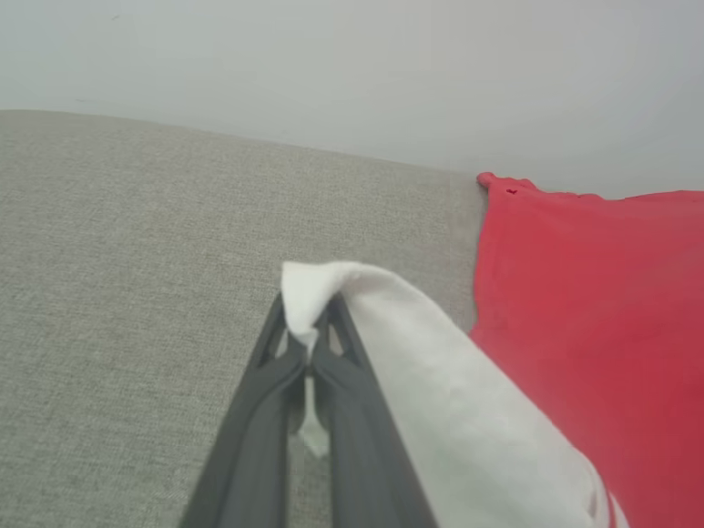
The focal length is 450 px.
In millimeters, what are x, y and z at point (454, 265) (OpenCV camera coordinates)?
(67, 0, 298)

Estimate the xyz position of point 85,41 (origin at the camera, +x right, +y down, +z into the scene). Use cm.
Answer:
(-33.0, -27.7, 53.2)

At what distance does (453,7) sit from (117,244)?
0.444 m

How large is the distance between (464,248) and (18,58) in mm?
612

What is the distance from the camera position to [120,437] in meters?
0.171

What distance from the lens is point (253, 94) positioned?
22.24 inches

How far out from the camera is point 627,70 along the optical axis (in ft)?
1.756

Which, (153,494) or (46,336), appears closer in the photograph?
(153,494)

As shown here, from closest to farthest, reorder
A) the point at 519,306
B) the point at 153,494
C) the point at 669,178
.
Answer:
the point at 153,494, the point at 519,306, the point at 669,178

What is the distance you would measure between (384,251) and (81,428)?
0.193 meters

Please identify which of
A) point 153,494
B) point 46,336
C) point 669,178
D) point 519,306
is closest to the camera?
point 153,494

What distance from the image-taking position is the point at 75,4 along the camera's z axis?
506mm

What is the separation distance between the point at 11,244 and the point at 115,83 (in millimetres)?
407

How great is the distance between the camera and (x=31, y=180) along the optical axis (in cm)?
29.6

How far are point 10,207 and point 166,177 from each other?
101mm

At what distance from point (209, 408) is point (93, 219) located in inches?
6.18

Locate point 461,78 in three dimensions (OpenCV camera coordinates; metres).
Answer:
(0.131, -0.224, 0.545)

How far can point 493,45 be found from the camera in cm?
52.3

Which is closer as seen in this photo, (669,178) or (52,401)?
(52,401)

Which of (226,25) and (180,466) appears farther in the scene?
(226,25)

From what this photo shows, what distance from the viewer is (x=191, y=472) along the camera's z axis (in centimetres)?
16.7

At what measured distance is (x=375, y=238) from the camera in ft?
0.997

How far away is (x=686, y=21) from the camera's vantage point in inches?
19.74
